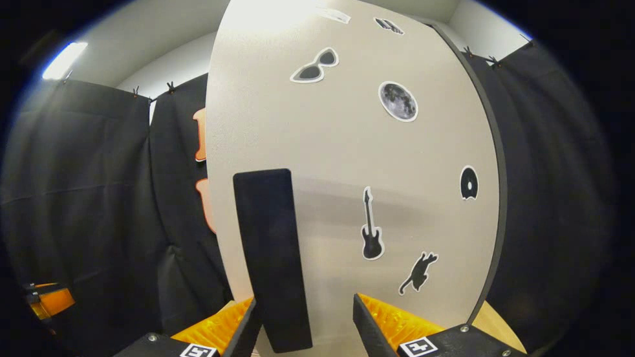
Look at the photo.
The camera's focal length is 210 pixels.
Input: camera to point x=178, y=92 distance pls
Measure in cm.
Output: about 63.6 cm
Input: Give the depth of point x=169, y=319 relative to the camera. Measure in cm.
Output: about 32.3 cm
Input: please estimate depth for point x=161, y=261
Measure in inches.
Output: about 16.9 in
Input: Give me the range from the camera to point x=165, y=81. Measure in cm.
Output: about 67.7 cm
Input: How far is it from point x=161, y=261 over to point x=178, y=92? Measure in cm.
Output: about 72.1 cm
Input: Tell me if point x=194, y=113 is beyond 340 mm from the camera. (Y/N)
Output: Y
